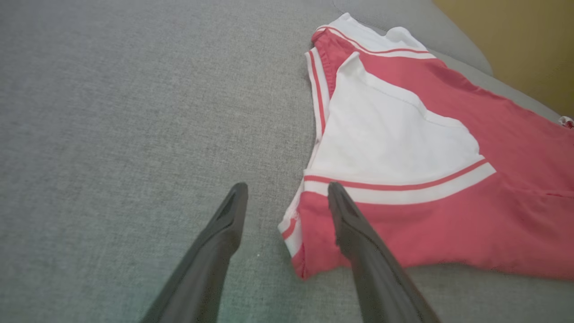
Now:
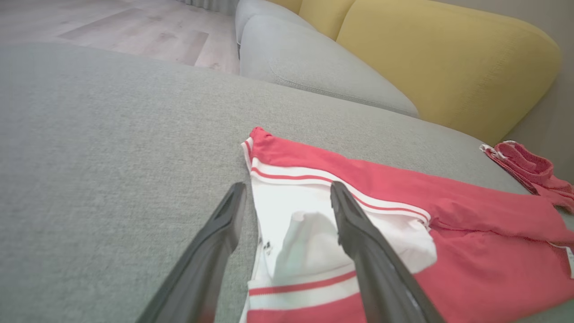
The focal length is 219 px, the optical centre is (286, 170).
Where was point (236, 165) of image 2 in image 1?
[297, 75]
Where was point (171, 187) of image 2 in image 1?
[237, 82]
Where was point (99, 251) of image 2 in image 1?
[176, 120]
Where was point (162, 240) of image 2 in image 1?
[229, 123]
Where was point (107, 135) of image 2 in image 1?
[179, 29]
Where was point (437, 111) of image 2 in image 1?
[517, 75]
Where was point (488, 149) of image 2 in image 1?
[569, 121]
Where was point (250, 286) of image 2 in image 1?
[305, 173]
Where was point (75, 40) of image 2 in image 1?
out of view
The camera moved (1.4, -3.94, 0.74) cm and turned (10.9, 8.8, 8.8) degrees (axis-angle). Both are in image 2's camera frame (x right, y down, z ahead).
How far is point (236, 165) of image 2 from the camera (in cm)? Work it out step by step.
In image 1: (297, 75)
Lens distortion: small
Without the rotation = (297, 75) rotated by (-10.9, -8.8, -8.8) degrees = (253, 123)
Shift in y = 123 - 165 = -42 px
Pixels from centre = 123 - 170 = -47 px
Depth = (focal length * move down - pixels from centre * move ahead) / shift = (219 * (-3.94) - (-47) * 0.74) / (-42) = (-862.86 - (-34.78)) / (-42) = -828.08 / (-42) = 19.7 cm
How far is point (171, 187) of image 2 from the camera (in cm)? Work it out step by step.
In image 1: (237, 82)
Lens distortion: small
Without the rotation = (237, 82) rotated by (-10.9, -8.8, -8.8) degrees = (194, 135)
Shift in y = 135 - 187 = -52 px
Pixels from centre = 135 - 170 = -35 px
Depth = (focal length * move down - pixels from centre * move ahead) / shift = (219 * (-3.94) - (-35) * 0.74) / (-52) = (-862.86 - (-25.9)) / (-52) = -836.96 / (-52) = 16.1 cm
